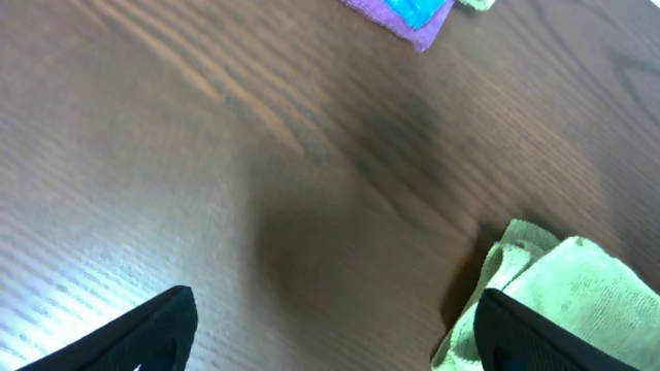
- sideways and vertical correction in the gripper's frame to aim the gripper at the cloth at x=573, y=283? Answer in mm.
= right: 146, down: 69
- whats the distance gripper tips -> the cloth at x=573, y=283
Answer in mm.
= 181
